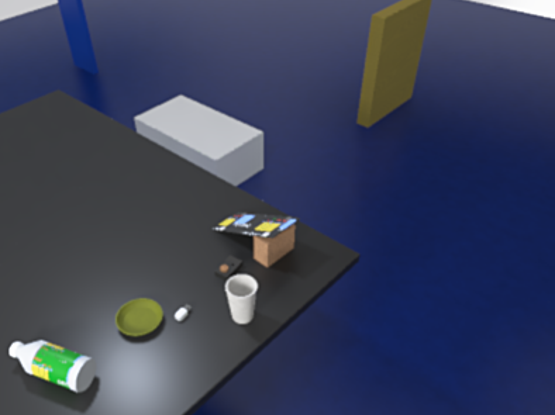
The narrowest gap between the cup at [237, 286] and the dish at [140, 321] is 0.151 metres.
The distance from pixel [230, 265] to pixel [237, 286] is 0.130 metres.
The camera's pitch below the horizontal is 39°.
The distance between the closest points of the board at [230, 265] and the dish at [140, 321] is 0.159 metres.
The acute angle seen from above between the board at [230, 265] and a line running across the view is 59°.
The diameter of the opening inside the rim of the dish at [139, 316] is 0.097 metres.
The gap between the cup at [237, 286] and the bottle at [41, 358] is 0.298 metres.
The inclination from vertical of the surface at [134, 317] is 88°.
